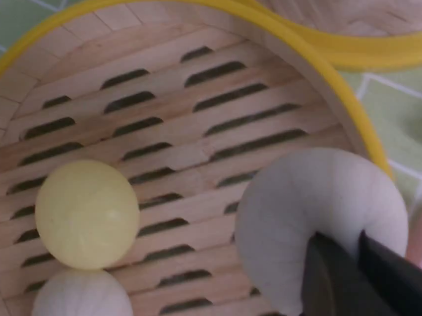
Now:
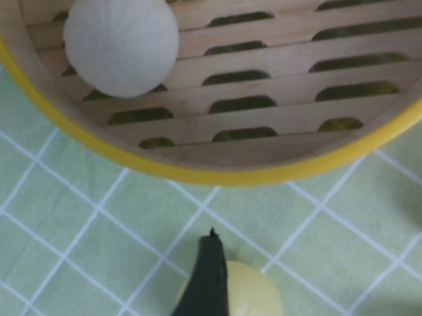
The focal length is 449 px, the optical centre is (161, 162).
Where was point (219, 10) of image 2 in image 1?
[165, 272]
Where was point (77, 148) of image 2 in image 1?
out of view
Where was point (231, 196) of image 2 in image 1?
out of view
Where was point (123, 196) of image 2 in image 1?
out of view
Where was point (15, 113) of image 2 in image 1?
out of view
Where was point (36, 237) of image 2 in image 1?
out of view
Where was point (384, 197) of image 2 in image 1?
out of view
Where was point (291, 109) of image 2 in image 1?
out of view
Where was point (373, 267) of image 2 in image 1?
out of view
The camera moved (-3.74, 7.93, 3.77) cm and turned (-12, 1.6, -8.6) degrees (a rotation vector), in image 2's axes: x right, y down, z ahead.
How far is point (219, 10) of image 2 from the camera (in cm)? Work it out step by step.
Match in image 1: (165, 272)
Lens distortion: small
Corrected for the turn = (165, 272) rotated by (12, -1.6, 8.6) degrees = (143, 175)
Shift in y = 175 − 10 = 165 px
Pixels from centre = 175 − 162 = 13 px
Depth = (focal length × move down − pixels from centre × move ahead) / shift = (449 × 7.93 − 13 × 3.77) / 165 = (3560.57 − 49.01) / 165 = 3511.56 / 165 = 21.3 cm
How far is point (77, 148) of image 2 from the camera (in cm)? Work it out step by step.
Match in image 1: out of view, so can't triangulate
Depth by eye ≈ 26.8 cm
